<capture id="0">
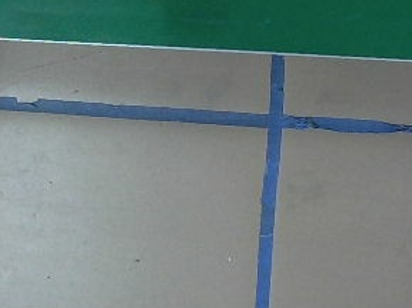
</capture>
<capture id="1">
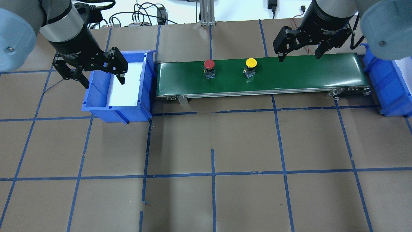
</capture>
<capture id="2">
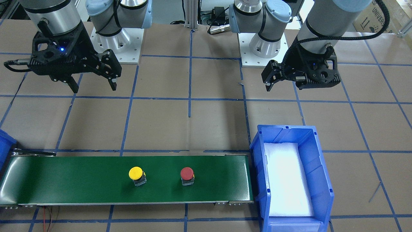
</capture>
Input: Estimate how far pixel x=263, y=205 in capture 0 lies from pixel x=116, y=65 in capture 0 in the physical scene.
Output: 0.148m.
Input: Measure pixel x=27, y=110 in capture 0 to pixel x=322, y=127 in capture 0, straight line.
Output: 0.215m.
